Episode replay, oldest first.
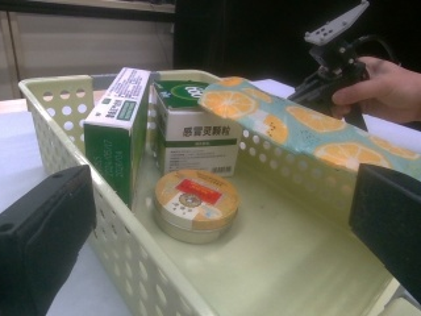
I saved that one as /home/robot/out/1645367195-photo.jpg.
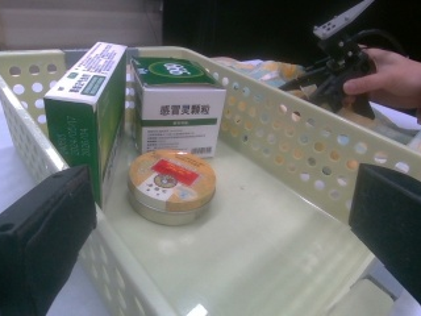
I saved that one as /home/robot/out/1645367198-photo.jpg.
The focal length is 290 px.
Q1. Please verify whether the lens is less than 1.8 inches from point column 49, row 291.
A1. nope

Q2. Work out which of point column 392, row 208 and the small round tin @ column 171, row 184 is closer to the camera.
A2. point column 392, row 208

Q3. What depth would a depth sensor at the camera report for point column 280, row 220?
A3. approx. 9.5 inches

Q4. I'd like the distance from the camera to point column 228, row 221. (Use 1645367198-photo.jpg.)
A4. approx. 9.0 inches

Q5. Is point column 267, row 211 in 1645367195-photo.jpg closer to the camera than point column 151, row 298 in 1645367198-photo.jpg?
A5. nope

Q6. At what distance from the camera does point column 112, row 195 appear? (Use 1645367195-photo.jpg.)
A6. approx. 5.1 inches

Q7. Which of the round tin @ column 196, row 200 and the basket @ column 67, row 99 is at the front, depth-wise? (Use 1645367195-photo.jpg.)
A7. the round tin

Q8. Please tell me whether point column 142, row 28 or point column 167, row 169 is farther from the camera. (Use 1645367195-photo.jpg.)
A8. point column 142, row 28

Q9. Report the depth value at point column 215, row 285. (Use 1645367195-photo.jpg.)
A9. approx. 7.6 inches

